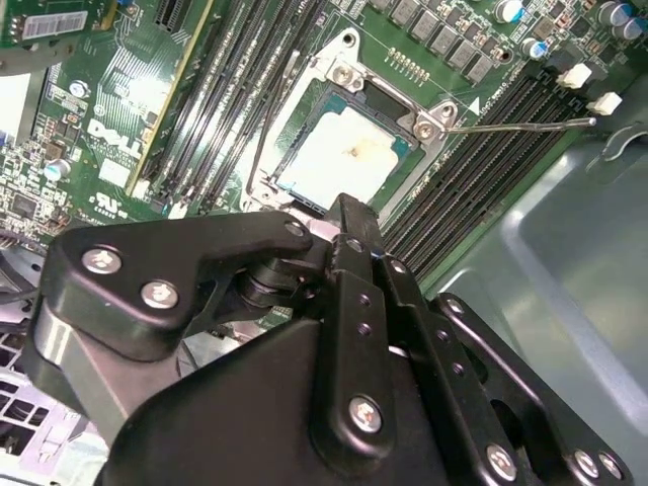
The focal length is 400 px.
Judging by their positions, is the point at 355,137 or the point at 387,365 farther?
the point at 355,137

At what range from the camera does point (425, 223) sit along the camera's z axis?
0.216 meters

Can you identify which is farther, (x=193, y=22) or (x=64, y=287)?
(x=193, y=22)

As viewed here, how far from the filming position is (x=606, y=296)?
151mm

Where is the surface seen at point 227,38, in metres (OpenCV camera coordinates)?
(-0.041, -0.087, 0.171)

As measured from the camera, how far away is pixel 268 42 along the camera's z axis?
0.565 feet

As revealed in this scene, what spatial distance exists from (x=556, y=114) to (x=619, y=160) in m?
0.034

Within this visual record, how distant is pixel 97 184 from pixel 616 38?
255 mm

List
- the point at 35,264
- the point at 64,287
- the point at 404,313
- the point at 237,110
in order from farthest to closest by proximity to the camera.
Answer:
the point at 35,264
the point at 237,110
the point at 404,313
the point at 64,287

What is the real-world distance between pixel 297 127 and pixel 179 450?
162 mm

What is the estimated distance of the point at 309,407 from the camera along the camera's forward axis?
2.65 inches

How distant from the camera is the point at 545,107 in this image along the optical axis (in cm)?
18.5

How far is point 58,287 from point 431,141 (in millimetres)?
169

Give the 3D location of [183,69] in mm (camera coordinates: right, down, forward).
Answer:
(-52, -64, 148)

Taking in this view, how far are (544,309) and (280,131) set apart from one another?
143mm

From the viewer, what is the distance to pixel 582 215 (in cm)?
18.0

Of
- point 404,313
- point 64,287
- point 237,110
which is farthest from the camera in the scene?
point 237,110

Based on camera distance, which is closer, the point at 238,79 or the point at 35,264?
the point at 238,79

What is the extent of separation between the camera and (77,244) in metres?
0.068

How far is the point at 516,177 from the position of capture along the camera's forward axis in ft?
0.660

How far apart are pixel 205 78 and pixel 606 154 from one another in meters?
0.184

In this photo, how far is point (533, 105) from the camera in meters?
0.183

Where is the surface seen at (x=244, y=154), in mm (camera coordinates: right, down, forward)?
(-39, -43, 199)
